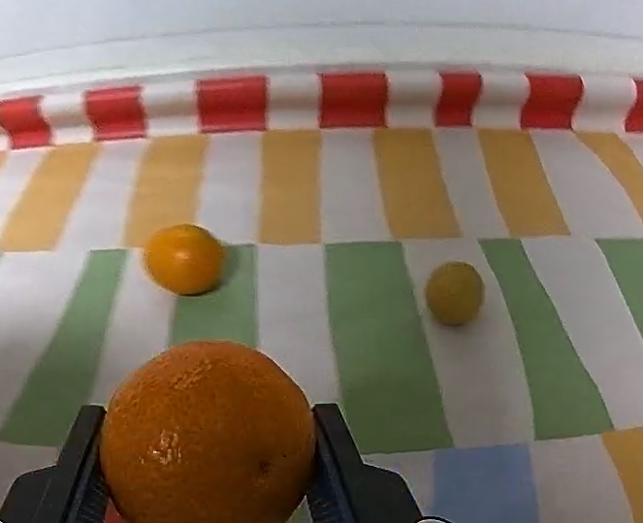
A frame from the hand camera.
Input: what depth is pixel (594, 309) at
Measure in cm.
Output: 26.0 centimeters
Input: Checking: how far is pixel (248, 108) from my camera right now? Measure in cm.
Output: 36.0 centimeters
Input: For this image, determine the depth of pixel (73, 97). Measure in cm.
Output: 33.8 centimeters
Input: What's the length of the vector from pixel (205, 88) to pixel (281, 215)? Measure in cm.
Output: 9.9 centimeters
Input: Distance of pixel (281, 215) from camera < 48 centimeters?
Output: Yes
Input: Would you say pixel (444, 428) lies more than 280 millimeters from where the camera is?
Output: No
